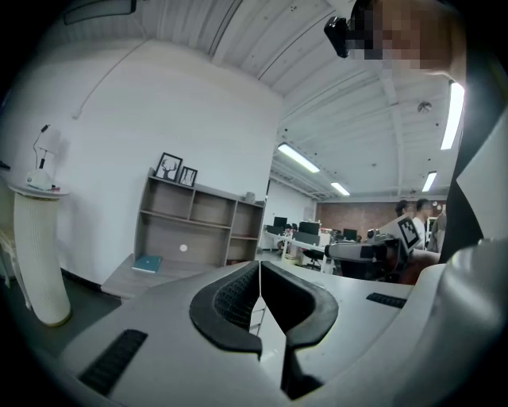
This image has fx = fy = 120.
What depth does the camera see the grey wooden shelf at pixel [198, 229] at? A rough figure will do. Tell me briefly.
Roughly 847 millimeters.
